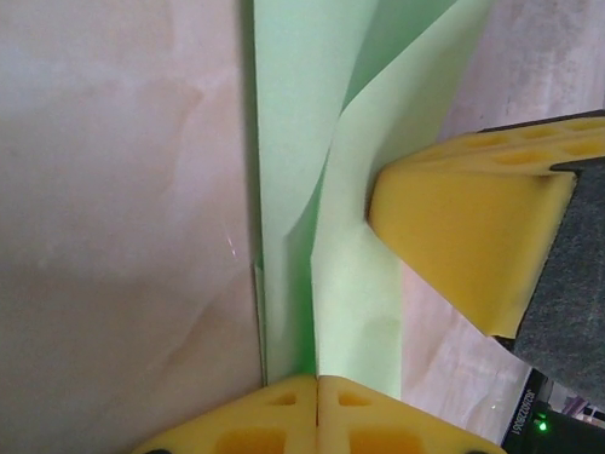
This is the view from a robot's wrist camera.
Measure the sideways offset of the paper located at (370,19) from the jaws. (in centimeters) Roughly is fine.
1 cm to the right
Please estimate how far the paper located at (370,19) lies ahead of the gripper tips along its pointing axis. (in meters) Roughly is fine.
0.03 m
